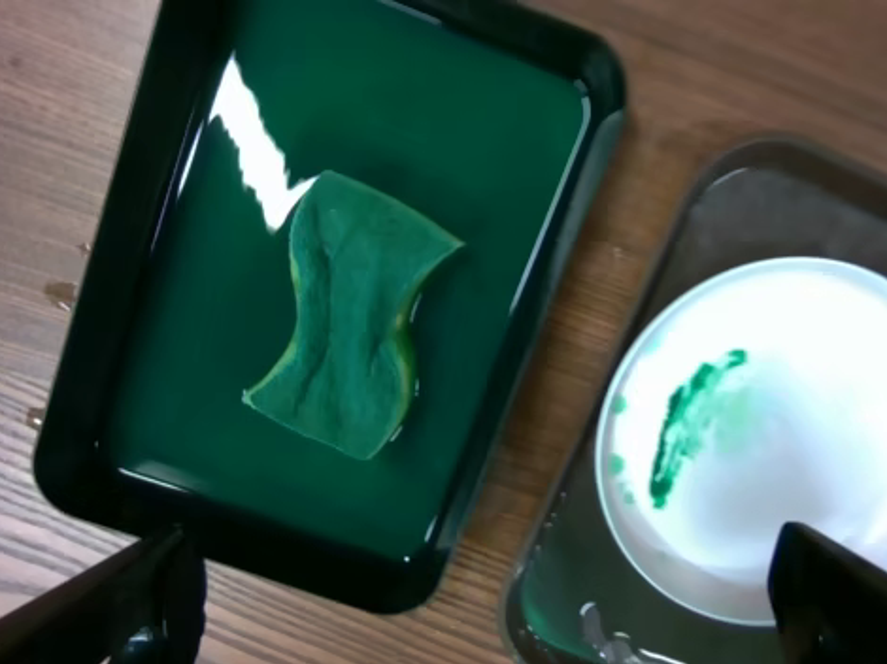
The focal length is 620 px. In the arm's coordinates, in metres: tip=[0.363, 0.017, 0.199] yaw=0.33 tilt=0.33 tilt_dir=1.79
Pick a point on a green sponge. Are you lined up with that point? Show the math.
Green sponge: at (333, 393)
Spot straight below the gripper: (470, 355)
Offset right in the picture ≈ -0.061 m
Offset up in the picture ≈ -0.013 m
Picture right, in the arm's axes = (cos(yaw), sin(yaw)) = (cos(0.33), sin(0.33)) = (0.946, 0.324)
Picture up, in the arm's axes = (-sin(yaw), cos(yaw)) = (-0.324, 0.946)
Move = offset right × picture right + offset up × picture up = -0.061 × (0.946, 0.324) + (-0.013) × (-0.324, 0.946) = (-0.053, -0.032) m
Target = tip + move = (0.363, 0.017) + (-0.053, -0.032) = (0.310, -0.015) m
Distance to move = √((-0.053)² + (-0.032)²) = 0.062 m
Lined up (within 0.02 m)? 0.062 ≥ 0.02, so no
